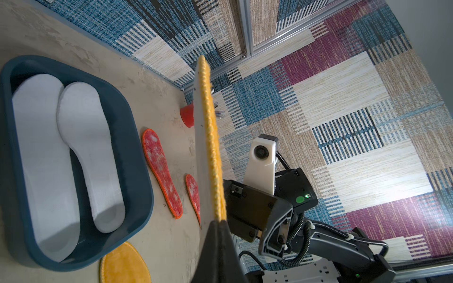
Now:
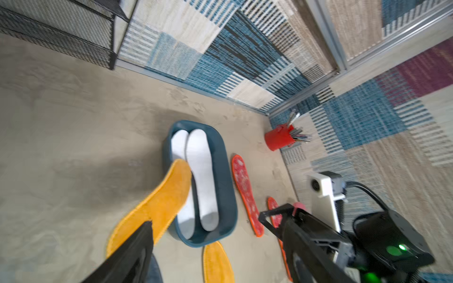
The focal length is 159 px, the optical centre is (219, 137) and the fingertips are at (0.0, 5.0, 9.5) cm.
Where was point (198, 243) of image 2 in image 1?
[87, 259]
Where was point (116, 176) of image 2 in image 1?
out of view
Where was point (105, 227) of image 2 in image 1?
out of view
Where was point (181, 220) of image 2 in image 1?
[48, 233]
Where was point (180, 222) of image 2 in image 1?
[43, 239]
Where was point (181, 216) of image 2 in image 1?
[47, 226]
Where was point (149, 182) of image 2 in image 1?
out of view
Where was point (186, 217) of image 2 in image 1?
[60, 224]
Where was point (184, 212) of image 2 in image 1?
[55, 217]
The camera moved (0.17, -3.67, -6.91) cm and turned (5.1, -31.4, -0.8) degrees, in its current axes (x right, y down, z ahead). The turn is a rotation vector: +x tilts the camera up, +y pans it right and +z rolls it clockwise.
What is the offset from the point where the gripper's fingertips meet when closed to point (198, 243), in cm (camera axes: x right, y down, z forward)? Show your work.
Same point in image 1: (87, 259)
Lens distortion: small
Corrected for the turn = (87, 259) rotated by (-5.1, 31.4, 0.8) degrees = (191, 249)
Shift in x = 191 - 198 = -7 px, too small to triangulate
Depth ~ 29.1 cm
Right of the camera ~ -3.9 cm
Down from the camera ~ 18.3 cm
Offset = (right, down, depth) - fingertips = (-3.9, 18.3, 29.1) - (0.0, 5.0, 9.5) = (-3.9, 13.3, 19.6) cm
If I closed now, would that point be between the fingertips? no
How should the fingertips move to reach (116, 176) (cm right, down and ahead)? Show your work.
Same point in image 1: out of view, so can't triangulate
Depth ~ 28.9 cm
Right of the camera ~ -18.7 cm
Down from the camera ~ 6.6 cm
Offset = (right, down, depth) - fingertips = (-18.7, 6.6, 28.9) - (0.0, 5.0, 9.5) = (-18.7, 1.6, 19.4) cm
If I closed now, would that point be between the fingertips? no
